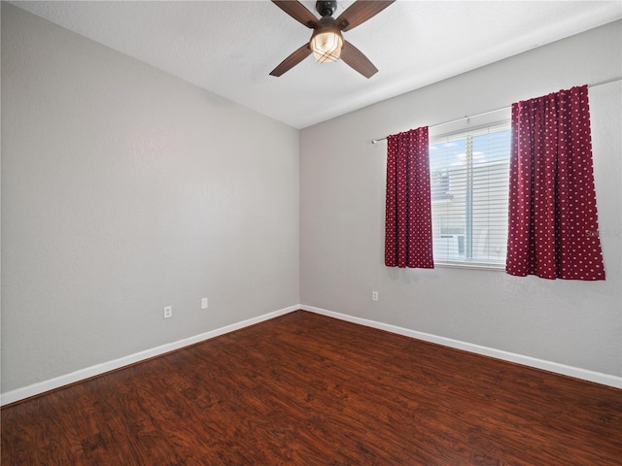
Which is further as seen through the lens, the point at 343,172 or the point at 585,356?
the point at 343,172

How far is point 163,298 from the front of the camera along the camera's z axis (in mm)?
2646

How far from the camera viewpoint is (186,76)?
271 cm

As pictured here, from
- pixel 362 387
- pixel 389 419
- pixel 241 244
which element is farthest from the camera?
pixel 241 244

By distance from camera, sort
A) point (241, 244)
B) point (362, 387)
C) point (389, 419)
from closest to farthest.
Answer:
point (389, 419) → point (362, 387) → point (241, 244)

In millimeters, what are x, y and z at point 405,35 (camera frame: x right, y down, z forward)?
(759, -1584, 2152)

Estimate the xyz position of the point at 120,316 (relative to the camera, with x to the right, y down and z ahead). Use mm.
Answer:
(-1669, 738, 2361)

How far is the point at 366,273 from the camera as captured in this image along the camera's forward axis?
11.1 feet

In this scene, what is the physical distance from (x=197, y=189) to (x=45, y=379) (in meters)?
1.95

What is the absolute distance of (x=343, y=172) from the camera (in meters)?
3.61

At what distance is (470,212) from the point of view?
2682 mm

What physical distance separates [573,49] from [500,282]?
6.49 feet

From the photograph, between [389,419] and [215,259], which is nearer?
[389,419]

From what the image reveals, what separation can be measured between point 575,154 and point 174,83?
141 inches

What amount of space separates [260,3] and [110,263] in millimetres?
2343

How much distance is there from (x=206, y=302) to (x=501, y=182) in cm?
322

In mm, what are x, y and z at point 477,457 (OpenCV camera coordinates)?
(865, 1167, 1395)

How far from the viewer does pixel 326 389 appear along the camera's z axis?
202 cm

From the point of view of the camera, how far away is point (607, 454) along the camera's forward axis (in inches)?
55.6

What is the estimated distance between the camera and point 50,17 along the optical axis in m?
1.98

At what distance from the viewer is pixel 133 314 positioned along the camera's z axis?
2.44 meters

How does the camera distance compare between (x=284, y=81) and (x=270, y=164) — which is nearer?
(x=284, y=81)

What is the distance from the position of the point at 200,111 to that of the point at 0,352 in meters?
2.57
